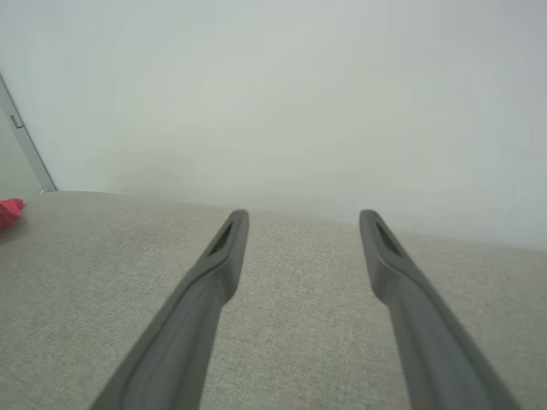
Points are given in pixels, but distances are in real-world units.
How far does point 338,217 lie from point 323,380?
0.40 m

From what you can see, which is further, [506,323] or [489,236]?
[489,236]

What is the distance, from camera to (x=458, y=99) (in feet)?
1.30

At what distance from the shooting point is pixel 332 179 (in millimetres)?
537

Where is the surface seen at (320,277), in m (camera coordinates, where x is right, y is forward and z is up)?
(0.048, 0.282, -0.074)

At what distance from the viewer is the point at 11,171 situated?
81.7 centimetres

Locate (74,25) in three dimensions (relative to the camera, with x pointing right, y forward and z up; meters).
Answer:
(-0.426, 0.602, 0.384)

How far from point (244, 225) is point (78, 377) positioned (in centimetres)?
21.8

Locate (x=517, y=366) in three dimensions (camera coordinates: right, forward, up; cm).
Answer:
(17.8, 18.1, -11.9)

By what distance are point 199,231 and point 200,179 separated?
304 millimetres

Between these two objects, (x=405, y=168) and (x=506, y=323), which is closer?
(x=506, y=323)

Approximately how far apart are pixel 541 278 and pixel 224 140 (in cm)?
55.0

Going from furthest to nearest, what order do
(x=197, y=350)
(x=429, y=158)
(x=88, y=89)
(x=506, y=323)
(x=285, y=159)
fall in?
(x=88, y=89)
(x=285, y=159)
(x=429, y=158)
(x=506, y=323)
(x=197, y=350)

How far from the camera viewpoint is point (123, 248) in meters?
0.36

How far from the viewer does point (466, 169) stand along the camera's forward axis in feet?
1.43

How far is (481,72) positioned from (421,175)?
7.02 inches

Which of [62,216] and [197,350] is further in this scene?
[62,216]

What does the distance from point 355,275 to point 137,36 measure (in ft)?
1.99

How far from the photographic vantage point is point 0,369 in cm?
22.7

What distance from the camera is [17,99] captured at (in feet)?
2.59

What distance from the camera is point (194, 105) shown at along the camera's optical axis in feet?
1.91

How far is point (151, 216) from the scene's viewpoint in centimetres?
44.7

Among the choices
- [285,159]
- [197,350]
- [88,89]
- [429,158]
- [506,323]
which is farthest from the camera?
[88,89]
